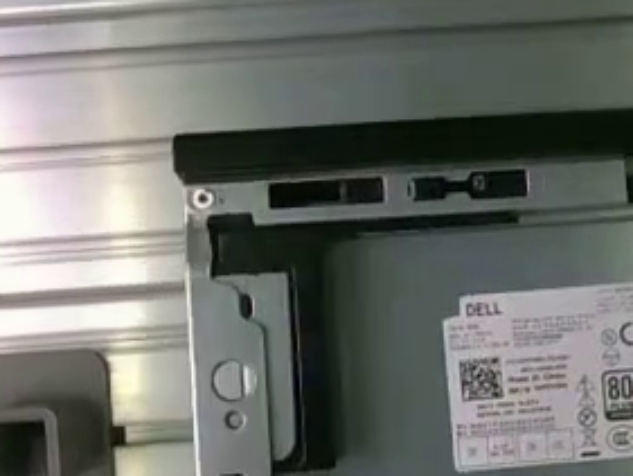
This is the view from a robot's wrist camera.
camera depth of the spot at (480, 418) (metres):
0.21
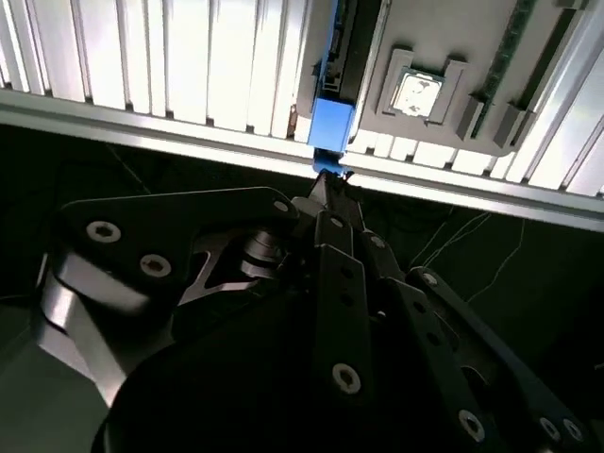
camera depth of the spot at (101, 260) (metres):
0.07
